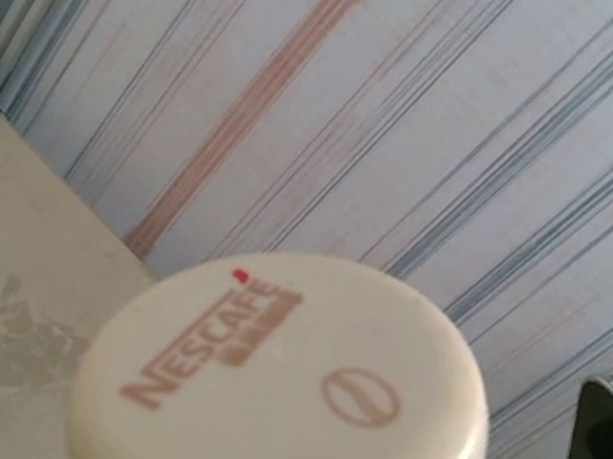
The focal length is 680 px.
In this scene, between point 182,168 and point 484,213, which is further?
point 182,168

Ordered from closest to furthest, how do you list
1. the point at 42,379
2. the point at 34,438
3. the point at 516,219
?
the point at 34,438 < the point at 42,379 < the point at 516,219

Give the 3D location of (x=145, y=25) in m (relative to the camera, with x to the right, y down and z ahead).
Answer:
(-0.170, -0.216, 0.724)

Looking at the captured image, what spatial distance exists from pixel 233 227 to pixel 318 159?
125 millimetres

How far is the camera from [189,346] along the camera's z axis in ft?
0.198

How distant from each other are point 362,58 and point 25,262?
0.367 meters

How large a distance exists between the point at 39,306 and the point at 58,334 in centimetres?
3.1

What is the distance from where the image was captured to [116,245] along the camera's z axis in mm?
706

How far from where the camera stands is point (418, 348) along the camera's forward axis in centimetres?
6.1

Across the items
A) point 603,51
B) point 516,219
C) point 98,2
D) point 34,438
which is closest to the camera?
point 34,438

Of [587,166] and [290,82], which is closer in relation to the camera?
[587,166]

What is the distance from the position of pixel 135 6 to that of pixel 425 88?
12.49 inches

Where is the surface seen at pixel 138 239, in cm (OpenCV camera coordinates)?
(-19.6, 1.3, 79.0)

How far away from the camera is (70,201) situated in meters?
0.703

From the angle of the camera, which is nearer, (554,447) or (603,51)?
(603,51)

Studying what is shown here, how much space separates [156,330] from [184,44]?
2.274 ft

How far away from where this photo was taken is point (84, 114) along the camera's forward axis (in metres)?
0.773

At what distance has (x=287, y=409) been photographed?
5.4 centimetres

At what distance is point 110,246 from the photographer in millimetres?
697

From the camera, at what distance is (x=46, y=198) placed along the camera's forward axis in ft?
2.232

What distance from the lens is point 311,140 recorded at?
69.9cm

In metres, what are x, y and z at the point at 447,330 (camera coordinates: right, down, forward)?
(0.013, 0.009, 0.064)

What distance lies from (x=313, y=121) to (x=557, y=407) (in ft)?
1.240
